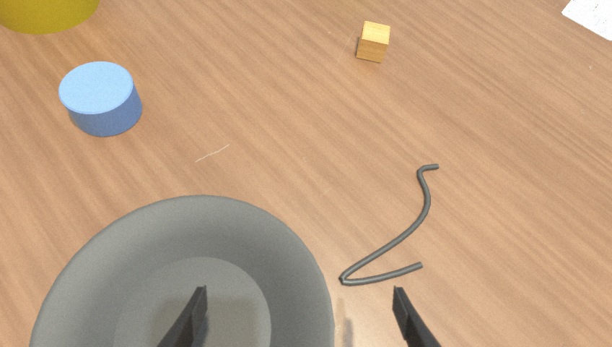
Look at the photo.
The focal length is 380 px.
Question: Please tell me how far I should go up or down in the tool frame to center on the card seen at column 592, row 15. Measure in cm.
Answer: up by 14.2 centimetres

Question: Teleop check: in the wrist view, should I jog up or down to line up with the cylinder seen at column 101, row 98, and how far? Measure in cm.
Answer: up by 6.9 centimetres

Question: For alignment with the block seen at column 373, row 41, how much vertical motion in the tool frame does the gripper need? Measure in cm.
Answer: up by 10.9 centimetres

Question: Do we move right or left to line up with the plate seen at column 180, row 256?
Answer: left

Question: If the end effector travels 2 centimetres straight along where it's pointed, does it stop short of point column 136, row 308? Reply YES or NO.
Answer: YES

